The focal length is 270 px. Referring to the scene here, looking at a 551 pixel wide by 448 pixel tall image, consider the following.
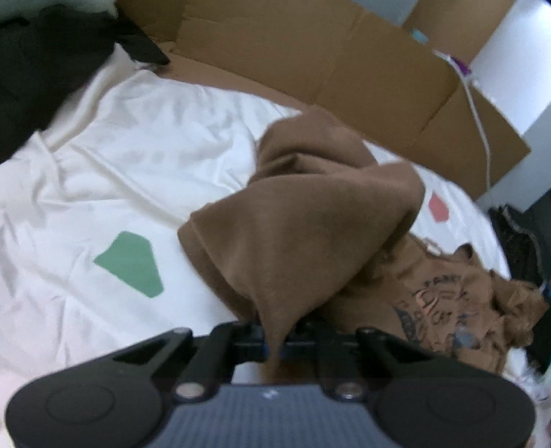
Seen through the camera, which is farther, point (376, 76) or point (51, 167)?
point (376, 76)

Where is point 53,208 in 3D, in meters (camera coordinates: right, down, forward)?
(-0.168, -0.016, 0.158)

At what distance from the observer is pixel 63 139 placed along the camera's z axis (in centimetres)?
18.4

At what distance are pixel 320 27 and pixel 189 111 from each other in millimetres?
264

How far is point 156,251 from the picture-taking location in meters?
0.18

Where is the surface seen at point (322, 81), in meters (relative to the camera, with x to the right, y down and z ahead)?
(0.081, -0.246, 0.423)

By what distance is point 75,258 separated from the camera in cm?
15.1

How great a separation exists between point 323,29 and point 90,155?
0.38 m

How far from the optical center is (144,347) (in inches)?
2.90

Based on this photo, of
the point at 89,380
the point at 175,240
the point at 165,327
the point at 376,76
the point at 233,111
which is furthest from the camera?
the point at 376,76

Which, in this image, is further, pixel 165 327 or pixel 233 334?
pixel 165 327

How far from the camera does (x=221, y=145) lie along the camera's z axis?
0.880ft

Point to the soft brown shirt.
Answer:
(310,223)

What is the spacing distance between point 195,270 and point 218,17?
0.43m

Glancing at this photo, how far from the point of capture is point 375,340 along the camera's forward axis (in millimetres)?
80

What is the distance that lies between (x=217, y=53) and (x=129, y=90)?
0.23 meters

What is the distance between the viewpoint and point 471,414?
0.04 m

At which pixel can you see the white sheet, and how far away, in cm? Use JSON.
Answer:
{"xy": [126, 171], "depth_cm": 20.3}

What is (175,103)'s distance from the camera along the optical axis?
0.924 ft
